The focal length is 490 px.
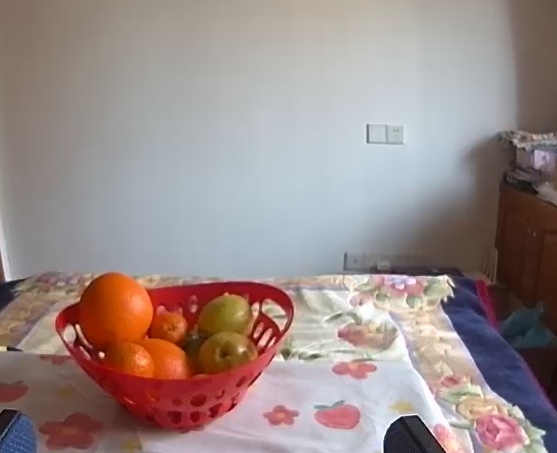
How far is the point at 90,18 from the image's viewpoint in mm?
2015

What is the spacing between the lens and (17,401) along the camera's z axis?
46.2cm

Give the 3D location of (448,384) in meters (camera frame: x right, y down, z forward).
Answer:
(0.378, 0.330, 0.979)

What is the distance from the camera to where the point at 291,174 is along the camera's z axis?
220.8 cm

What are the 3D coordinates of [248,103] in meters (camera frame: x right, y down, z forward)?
(-0.124, -0.548, 2.125)

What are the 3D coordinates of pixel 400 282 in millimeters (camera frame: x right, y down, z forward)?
(379, 166, 1470)

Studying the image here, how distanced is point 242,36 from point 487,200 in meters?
1.356

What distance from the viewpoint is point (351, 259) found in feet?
7.525

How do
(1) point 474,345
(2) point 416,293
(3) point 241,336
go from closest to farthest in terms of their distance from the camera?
1. (3) point 241,336
2. (1) point 474,345
3. (2) point 416,293

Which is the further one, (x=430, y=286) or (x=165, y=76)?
(x=165, y=76)

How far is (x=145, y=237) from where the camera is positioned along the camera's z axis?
228.8 cm

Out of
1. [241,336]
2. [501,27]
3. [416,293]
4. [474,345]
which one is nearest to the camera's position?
[241,336]

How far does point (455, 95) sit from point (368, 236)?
0.787m

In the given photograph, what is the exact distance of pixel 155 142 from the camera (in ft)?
7.120

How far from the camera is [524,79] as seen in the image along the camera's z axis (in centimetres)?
205.4

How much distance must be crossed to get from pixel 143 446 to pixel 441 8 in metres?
2.181

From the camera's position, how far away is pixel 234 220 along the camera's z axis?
2262mm

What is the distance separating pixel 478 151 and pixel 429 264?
58.8 centimetres

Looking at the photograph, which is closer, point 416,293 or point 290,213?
point 416,293

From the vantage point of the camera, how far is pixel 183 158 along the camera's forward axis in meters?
2.192

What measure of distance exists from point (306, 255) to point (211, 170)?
589 mm

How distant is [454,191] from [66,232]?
74.82 inches

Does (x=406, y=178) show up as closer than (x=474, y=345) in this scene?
No
